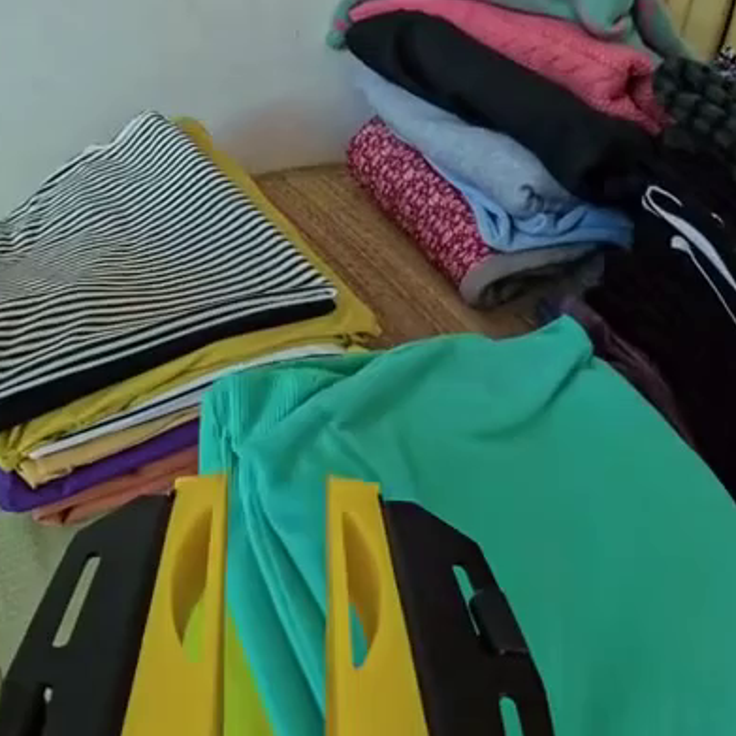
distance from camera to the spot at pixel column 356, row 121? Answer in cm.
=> It's roughly 102.0 cm from the lens.
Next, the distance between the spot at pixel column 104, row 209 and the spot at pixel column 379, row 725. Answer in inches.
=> Around 25.9 in, point to point.
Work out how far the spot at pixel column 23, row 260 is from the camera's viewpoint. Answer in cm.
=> Estimated at 52.4 cm.
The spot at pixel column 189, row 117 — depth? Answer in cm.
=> The spot at pixel column 189, row 117 sits about 79.1 cm away.
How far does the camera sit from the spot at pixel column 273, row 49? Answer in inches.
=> I'd estimate 33.2 in.
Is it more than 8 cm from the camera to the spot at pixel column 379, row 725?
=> No.
